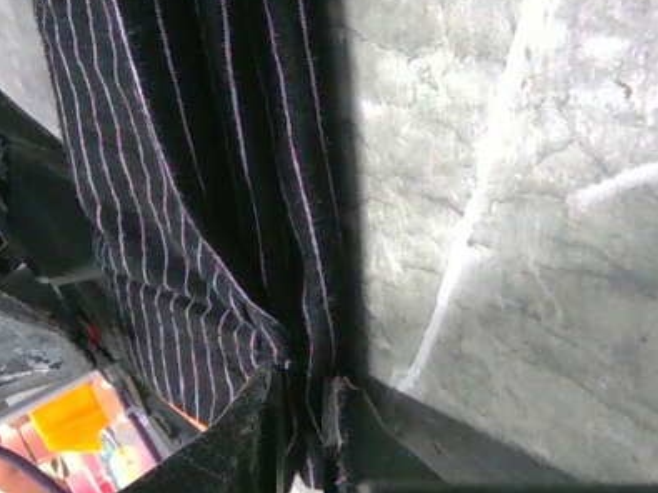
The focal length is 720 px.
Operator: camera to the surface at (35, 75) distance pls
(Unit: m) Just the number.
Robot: 0.299
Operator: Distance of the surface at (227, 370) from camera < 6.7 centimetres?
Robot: no
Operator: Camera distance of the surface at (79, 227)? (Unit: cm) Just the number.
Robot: 21.2
